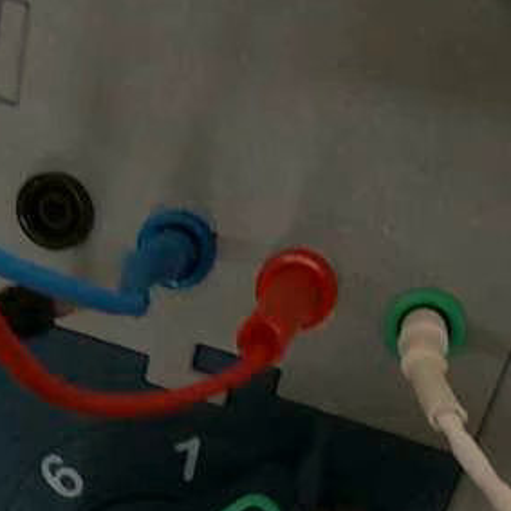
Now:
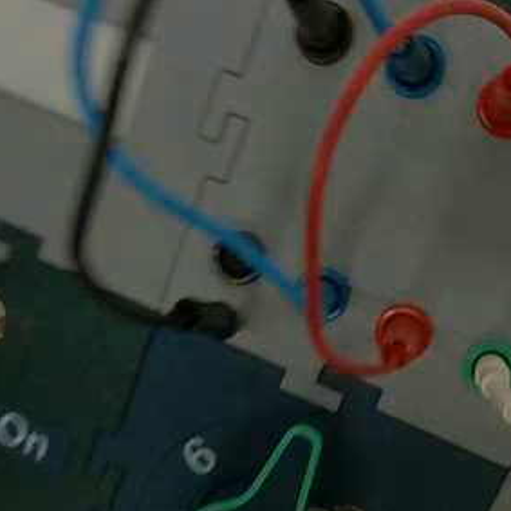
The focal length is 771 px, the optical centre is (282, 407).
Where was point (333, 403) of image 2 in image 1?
[218, 393]
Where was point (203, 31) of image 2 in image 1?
out of view
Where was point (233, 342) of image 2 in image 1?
[71, 323]
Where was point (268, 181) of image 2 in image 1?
[74, 92]
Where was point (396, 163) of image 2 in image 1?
[250, 40]
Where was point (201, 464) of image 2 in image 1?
[66, 487]
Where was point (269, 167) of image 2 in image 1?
[72, 70]
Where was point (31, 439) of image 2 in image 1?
out of view
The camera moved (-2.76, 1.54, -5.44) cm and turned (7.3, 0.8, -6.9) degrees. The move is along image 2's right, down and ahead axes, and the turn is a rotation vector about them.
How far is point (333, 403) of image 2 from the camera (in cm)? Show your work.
Match in image 1: (218, 393)
Lens distortion: small
With the camera's turn undone = (218, 393) rotated by (-7.3, -0.8, 6.9) degrees = (203, 483)
Shift in x = 203 - 333 = -130 px
Pixels from centre = 203 - 282 = -79 px
Depth = (focal length · move right - pixels from centre · move ahead) / shift = (771 · (-2.76) - (-79) · (-5.44)) / (-130) = (-2127.96 - 429.76) / (-130) = -2557.72 / (-130) = 19.7 cm
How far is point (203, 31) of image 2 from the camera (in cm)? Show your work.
Match in image 1: out of view, so can't triangulate
Depth by eye ≈ 18.3 cm
